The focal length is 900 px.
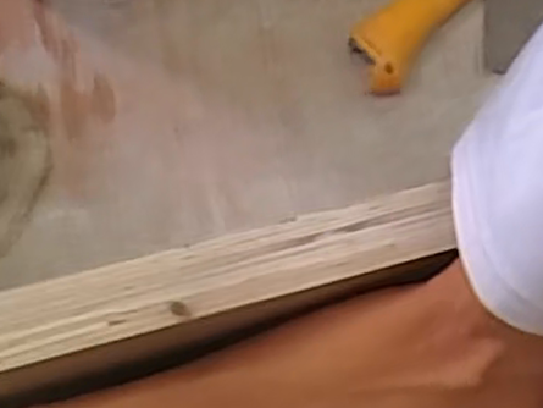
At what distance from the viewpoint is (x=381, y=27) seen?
49.1cm

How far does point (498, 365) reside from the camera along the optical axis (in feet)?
1.291

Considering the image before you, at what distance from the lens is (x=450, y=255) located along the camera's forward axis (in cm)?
42.3

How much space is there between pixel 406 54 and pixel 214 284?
17.8cm

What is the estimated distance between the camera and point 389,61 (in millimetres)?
488

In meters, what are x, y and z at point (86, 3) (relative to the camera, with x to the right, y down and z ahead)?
(-0.107, -0.116, 0.505)

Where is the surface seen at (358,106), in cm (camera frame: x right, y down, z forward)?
(4.7, -5.3, 49.4)

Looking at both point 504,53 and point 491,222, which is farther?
point 504,53

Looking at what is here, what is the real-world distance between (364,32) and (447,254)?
13.7 centimetres

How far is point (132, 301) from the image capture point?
0.398m

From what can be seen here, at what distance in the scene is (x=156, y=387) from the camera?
0.412 m

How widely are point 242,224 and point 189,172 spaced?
1.59 inches

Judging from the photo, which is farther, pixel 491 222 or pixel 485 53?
pixel 485 53

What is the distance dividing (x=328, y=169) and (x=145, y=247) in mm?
106

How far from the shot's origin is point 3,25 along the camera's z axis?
0.491 m

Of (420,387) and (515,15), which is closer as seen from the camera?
(420,387)

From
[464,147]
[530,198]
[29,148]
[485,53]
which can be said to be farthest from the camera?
[485,53]

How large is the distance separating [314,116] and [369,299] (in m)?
0.115

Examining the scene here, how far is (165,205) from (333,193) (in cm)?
8.9

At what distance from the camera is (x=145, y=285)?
1.318 feet

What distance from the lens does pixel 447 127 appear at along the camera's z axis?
1.632 feet

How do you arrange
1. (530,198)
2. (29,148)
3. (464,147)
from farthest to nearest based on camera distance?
1. (29,148)
2. (464,147)
3. (530,198)

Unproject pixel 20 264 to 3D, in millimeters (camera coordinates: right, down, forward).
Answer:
(-126, 30, 443)
